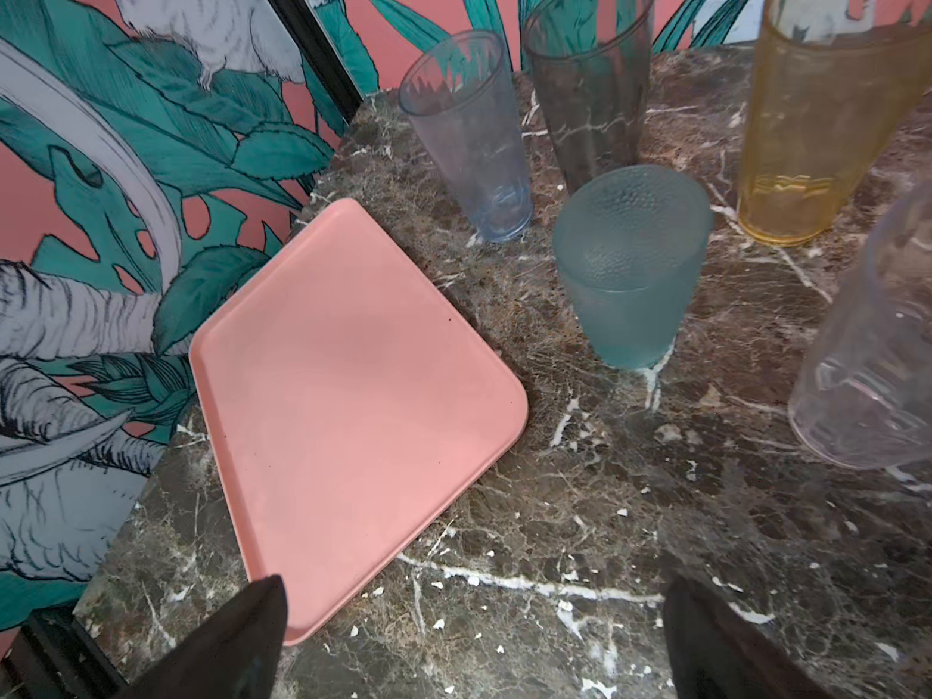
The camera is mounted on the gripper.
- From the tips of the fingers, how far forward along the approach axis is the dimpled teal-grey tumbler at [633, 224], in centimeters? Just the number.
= 16.2
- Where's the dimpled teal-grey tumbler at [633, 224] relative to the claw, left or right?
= right
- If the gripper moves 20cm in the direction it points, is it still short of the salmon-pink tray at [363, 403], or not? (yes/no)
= yes
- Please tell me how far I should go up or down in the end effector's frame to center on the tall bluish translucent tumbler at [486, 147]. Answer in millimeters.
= 92 up
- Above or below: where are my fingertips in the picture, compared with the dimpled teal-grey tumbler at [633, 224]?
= below
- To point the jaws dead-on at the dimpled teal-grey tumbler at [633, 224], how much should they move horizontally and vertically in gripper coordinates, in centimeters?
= 9.0 to the right and 5.6 up
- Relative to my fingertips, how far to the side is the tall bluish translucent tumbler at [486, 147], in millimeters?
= 15 to the right
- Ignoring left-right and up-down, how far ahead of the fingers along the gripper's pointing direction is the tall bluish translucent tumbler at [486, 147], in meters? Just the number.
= 0.276
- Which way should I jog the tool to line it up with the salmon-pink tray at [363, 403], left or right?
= left
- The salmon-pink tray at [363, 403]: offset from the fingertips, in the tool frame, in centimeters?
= 9.7 to the left, 10.9 down and 26.4 forward
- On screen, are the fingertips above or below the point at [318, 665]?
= above
